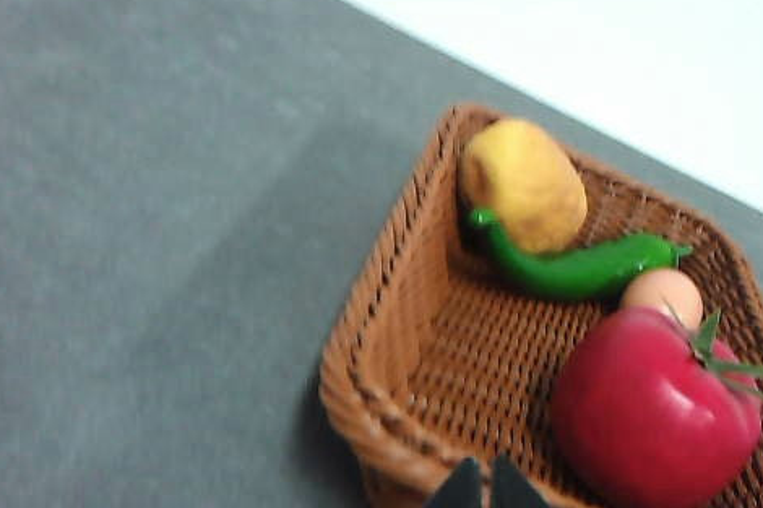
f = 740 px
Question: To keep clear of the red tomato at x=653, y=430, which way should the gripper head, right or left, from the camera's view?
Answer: left

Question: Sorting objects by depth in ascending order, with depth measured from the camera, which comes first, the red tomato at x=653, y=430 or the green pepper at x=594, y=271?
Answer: the red tomato

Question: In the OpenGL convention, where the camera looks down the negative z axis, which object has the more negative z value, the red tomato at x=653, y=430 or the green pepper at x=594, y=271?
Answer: the green pepper

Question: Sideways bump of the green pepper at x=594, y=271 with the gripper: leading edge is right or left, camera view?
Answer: right

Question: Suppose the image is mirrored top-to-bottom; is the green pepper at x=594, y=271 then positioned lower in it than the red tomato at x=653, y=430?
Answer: yes

